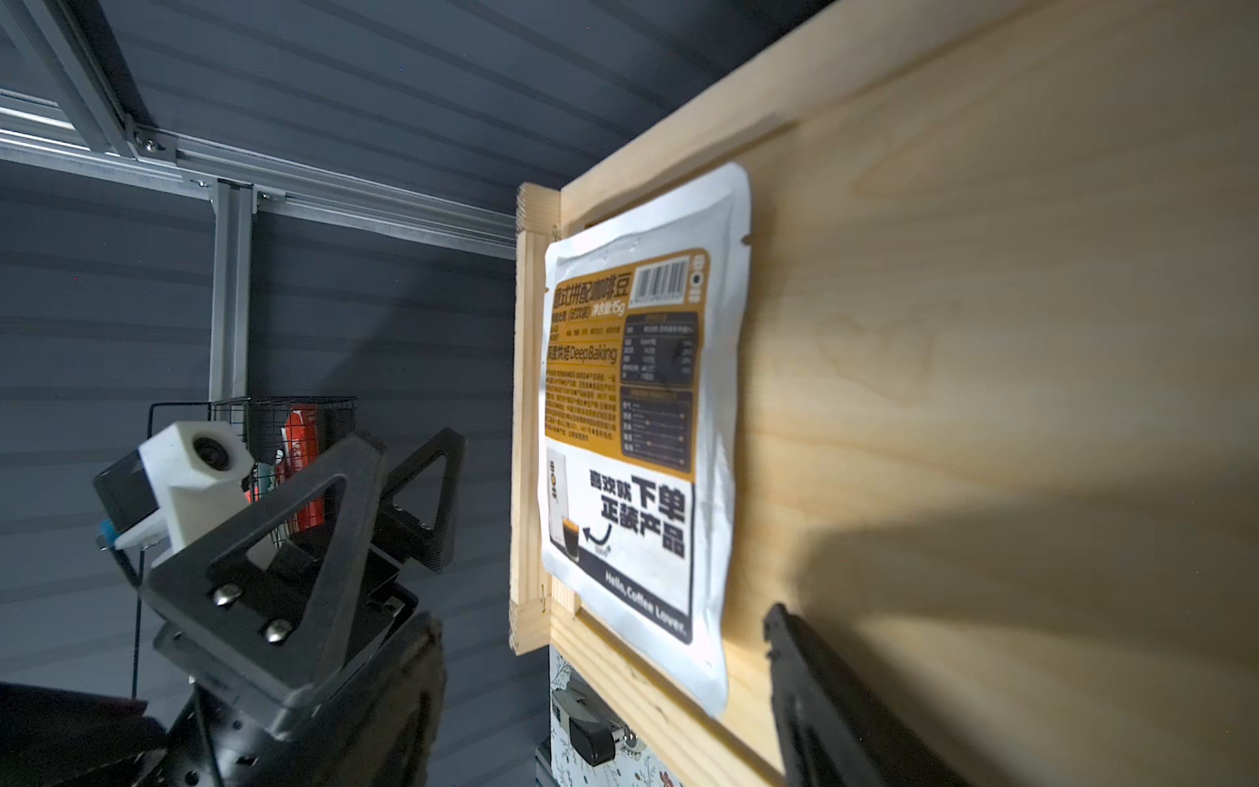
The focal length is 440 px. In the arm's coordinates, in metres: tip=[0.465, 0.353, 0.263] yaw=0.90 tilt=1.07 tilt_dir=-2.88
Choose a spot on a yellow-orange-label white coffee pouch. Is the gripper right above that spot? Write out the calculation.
Yellow-orange-label white coffee pouch: at (649, 277)
Where the gripper would land: (691, 612)
Gap right in the image ≈ -0.013 m
Gap up in the image ≈ 0.081 m
Image right, in the arm's axes = (cos(yaw), sin(yaw)) = (cos(0.90), sin(0.90)) = (0.622, 0.783)
Image up, in the arm's axes = (-sin(yaw), cos(yaw)) = (-0.783, 0.622)
Move = gap right × image right + gap up × image up = -0.013 × (0.622, 0.783) + 0.081 × (-0.783, 0.622) = (-0.072, 0.040) m
Target = tip + move = (0.465, 0.353) + (-0.072, 0.040) = (0.393, 0.393) m
Length of the move = √((-0.072)² + 0.040²) = 0.082 m
Lined up (within 0.02 m)? 0.082 ≥ 0.02, so no
